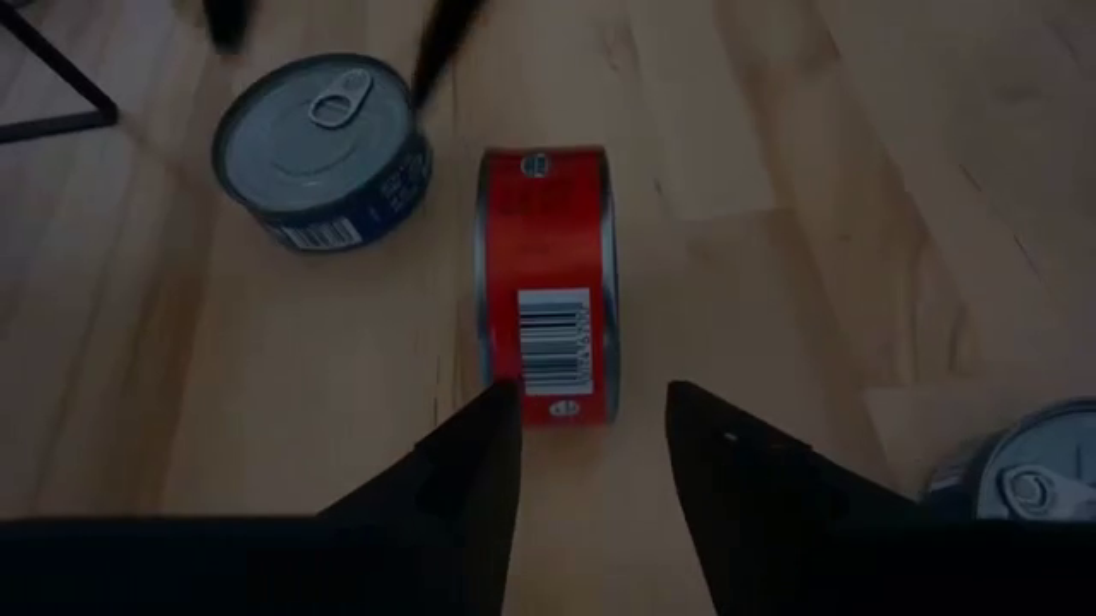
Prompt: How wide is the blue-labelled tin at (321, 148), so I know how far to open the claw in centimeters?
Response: Maybe 7.9 cm.

